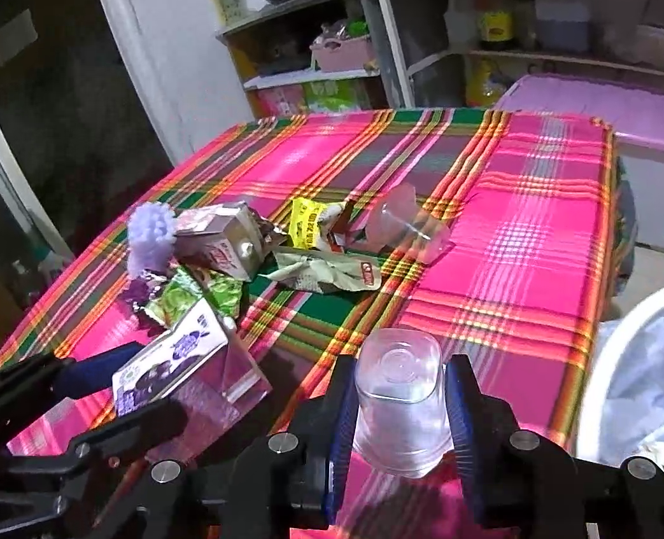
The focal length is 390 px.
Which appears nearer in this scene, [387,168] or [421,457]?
[421,457]

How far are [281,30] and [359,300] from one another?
1.385 metres

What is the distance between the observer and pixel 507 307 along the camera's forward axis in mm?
199

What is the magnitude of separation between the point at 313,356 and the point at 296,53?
4.345 feet

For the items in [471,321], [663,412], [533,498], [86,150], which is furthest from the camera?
[86,150]

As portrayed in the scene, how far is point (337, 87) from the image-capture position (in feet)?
3.970

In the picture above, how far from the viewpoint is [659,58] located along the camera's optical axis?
64.0cm

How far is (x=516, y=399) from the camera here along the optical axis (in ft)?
0.526

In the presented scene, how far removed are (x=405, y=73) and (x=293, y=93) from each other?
52.4 cm

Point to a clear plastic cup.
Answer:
(398, 397)

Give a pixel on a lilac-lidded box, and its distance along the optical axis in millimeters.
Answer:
[624, 123], 618 millimeters

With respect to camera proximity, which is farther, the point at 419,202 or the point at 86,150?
the point at 86,150

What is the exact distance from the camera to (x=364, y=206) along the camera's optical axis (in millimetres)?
321

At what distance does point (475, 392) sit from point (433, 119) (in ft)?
1.252

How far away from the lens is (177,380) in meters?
0.155

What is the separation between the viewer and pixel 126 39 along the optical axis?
1.113 m

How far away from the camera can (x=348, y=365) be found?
0.380ft

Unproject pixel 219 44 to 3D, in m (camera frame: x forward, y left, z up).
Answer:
(1.293, 0.469, 0.852)

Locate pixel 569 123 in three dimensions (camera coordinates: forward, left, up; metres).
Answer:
(0.321, -0.233, 0.150)
